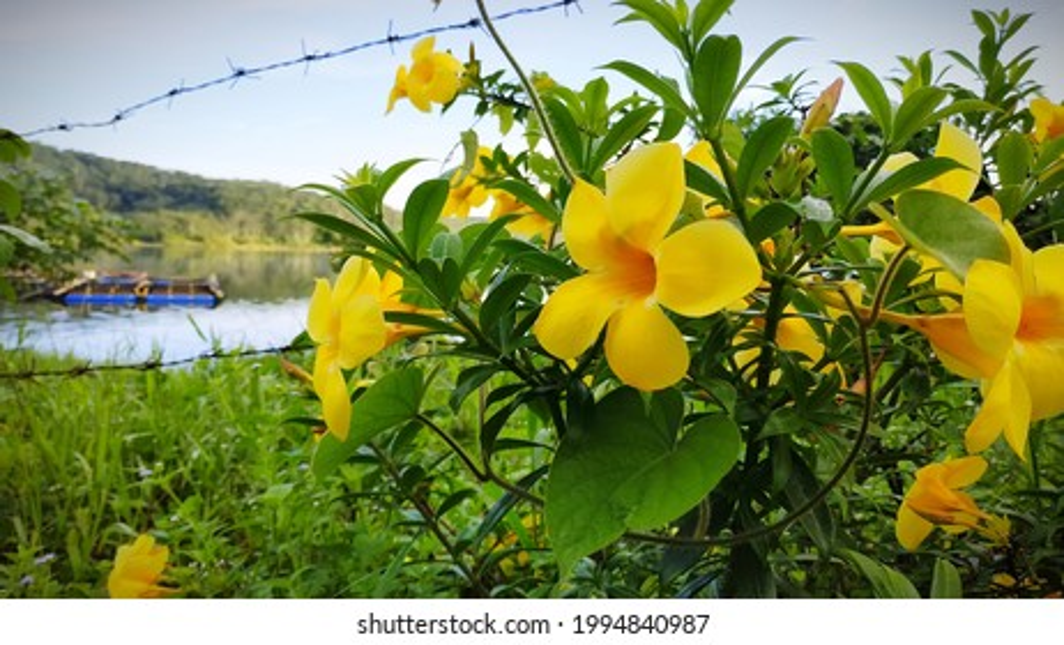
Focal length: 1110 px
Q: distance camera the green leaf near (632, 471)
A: approx. 41.5 cm
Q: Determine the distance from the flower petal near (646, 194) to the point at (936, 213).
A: approx. 9.4 cm
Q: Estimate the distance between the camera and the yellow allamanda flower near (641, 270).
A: approx. 39.0 cm
